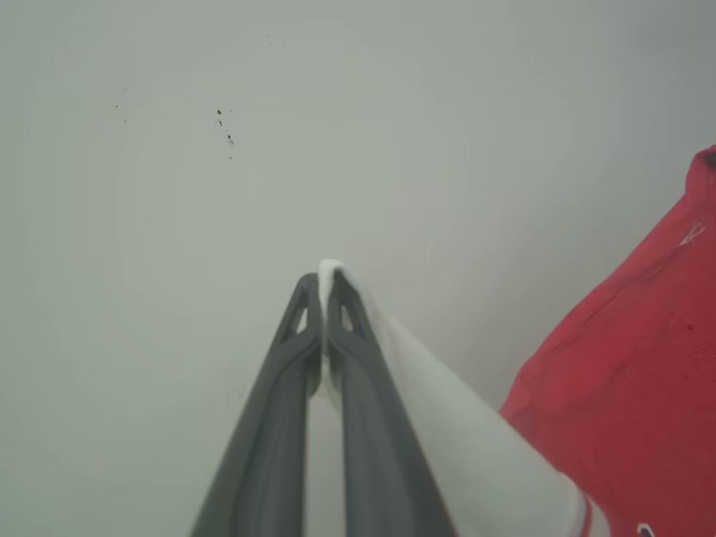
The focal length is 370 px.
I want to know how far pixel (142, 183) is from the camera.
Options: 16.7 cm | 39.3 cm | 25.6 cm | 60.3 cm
39.3 cm

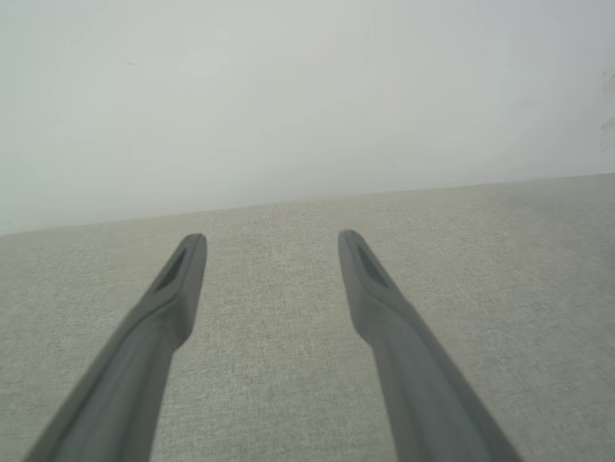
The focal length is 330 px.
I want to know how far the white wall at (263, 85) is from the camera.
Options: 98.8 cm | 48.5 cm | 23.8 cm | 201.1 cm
48.5 cm

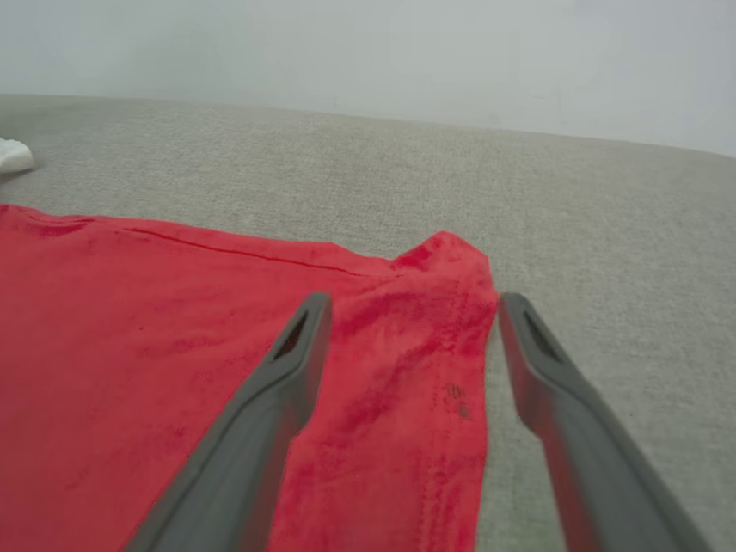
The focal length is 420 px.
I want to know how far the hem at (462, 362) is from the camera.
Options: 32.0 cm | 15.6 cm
15.6 cm

